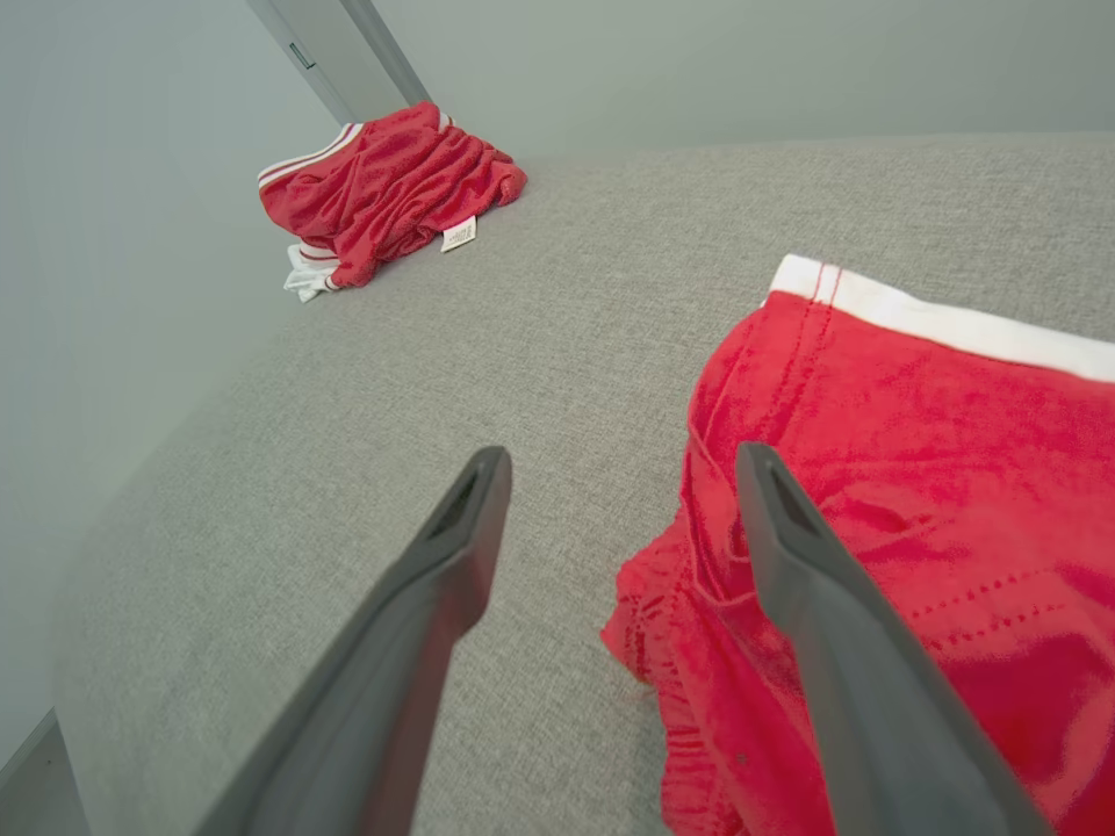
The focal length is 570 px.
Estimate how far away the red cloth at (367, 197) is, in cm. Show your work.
Real size ≈ 15.2 cm
Endpoints: (299, 236), (474, 137)
Size in the image = √((474 - 299)² + (236 - 137)²) = 201 px
Depth = focal length × real size / size in the image = 570 × 15.2 / 201 = 43.1 cm
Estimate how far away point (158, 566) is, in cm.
31.8
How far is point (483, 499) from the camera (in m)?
0.09
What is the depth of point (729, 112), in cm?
63.6
